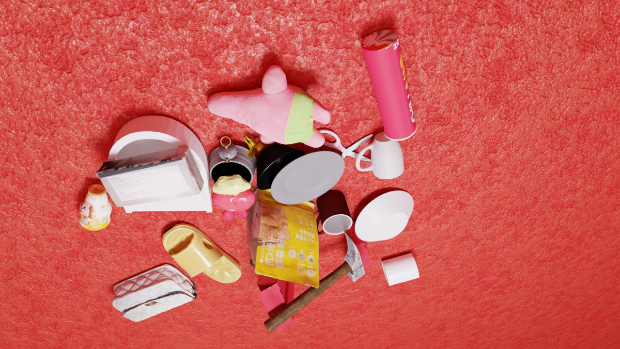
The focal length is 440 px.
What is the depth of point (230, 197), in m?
0.929
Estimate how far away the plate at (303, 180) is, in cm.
99.8
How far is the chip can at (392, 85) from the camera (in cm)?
87.2
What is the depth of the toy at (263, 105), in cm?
85.6
